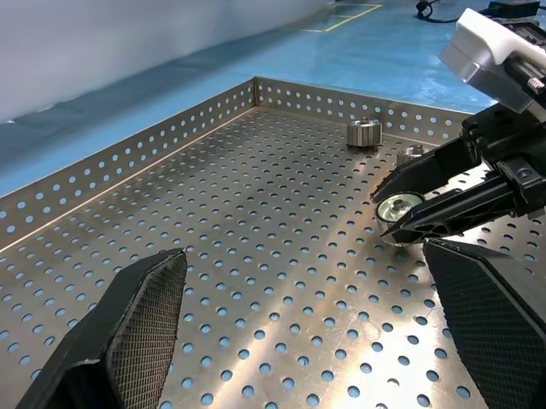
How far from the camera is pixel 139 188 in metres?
0.340

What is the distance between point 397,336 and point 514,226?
140 mm

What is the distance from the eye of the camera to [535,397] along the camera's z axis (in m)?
0.063

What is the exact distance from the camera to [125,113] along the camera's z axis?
50.5 centimetres

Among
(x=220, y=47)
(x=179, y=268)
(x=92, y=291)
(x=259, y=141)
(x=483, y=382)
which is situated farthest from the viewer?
(x=220, y=47)

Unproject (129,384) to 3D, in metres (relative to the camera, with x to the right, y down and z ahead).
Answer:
(-0.027, 0.034, 0.067)

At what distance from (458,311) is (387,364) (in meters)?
0.118

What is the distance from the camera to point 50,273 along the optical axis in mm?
255

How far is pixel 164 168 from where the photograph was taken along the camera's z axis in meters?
0.368

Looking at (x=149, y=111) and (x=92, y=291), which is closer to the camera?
(x=92, y=291)

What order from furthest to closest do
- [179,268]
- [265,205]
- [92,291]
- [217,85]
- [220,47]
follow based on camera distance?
[220,47]
[217,85]
[265,205]
[92,291]
[179,268]

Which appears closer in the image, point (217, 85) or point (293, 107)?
point (293, 107)

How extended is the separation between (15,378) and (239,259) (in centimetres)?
14.3

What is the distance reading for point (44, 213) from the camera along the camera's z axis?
0.299 metres

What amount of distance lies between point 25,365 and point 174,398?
0.091 meters

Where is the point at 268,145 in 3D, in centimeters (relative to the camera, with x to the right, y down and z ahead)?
(-0.5, -6.4, 39.6)

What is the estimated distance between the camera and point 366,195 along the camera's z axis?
0.310 m

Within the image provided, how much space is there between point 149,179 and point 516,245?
1.024ft

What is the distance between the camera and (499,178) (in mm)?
186

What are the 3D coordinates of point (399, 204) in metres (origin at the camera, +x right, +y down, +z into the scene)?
(0.087, 0.001, 0.248)

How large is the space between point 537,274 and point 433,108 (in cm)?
19.1

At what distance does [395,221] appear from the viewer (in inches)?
9.14
